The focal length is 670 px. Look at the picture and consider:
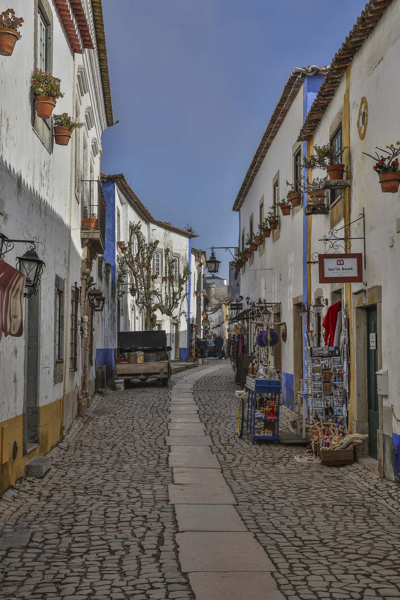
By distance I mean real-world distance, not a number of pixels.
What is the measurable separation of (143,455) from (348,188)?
15.6ft

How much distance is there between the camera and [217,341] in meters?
45.5

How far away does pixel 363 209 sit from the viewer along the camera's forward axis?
28.9ft

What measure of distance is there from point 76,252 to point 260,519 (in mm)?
7906

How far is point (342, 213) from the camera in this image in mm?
9984

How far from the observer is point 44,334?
923 cm

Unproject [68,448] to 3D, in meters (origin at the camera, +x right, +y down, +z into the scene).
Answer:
(-1.96, 2.20, 9.90)

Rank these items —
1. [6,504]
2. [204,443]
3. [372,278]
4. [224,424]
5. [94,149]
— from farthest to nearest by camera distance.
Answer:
[94,149]
[224,424]
[204,443]
[372,278]
[6,504]

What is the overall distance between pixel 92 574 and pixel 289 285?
36.8ft

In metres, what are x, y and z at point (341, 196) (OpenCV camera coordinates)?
(2.12, -1.55, 10.01)

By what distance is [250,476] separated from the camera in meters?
8.01

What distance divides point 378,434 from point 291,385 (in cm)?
687

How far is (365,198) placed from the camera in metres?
8.75

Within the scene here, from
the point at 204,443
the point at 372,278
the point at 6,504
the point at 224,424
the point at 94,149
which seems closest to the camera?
the point at 6,504

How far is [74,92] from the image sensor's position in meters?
11.9

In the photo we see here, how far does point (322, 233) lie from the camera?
38.5 feet

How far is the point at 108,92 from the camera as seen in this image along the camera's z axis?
655 inches

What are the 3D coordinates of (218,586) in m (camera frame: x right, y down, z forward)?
(0.12, 1.83, 4.27)

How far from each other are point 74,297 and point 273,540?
816 cm

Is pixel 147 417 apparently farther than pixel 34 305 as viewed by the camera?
Yes

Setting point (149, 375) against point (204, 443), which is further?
point (149, 375)

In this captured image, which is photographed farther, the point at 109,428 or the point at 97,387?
the point at 97,387

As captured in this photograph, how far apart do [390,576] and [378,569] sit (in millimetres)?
158
